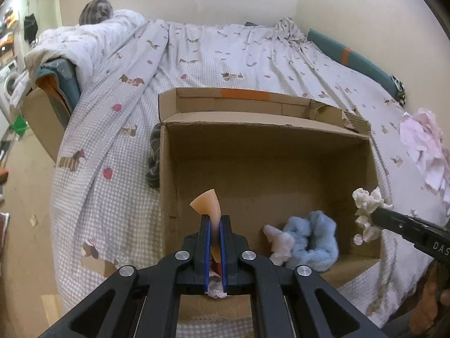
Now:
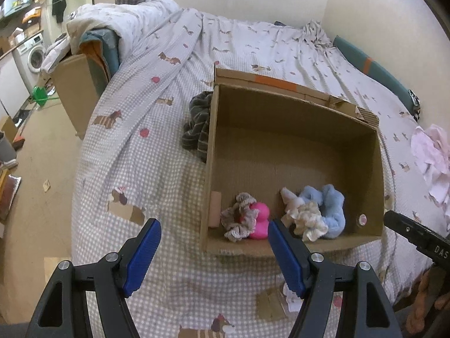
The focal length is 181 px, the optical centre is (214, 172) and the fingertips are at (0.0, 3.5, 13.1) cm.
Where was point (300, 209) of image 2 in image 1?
[287, 245]
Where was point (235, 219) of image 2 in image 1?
[213, 269]
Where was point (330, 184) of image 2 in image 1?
[319, 211]
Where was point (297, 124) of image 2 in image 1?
[273, 148]
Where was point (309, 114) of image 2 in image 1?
[286, 136]
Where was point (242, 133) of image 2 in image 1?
[210, 165]
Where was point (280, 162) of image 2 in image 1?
[258, 193]
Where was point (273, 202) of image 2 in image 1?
[255, 241]
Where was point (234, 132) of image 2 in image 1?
[199, 166]
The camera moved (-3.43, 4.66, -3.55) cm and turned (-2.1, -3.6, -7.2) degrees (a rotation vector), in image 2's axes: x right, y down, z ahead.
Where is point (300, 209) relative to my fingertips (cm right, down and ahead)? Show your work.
Match in image 1: (287, 245)
Lens distortion: too large to triangulate
Estimated depth ≈ 23.6 cm
Right of the camera ≈ 12.4 cm
Down from the camera ≈ 5.4 cm
From the fingertips = (right, down, depth) − fingertips = (12.4, 5.4, 23.6) − (0.0, 3.5, 13.1) = (12.4, 1.9, 10.5) cm
Is that point where the fingertips would close? no
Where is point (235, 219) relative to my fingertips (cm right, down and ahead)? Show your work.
Match in image 1: (213, 269)
Lens distortion: too large to triangulate
Estimated depth ≈ 25.1 cm
Right of the camera ≈ 3.0 cm
Down from the camera ≈ 6.8 cm
From the fingertips = (right, down, depth) − fingertips = (3.0, 6.8, 25.1) − (0.0, 3.5, 13.1) = (3.0, 3.3, 12.0) cm
Is that point where the fingertips would close? no
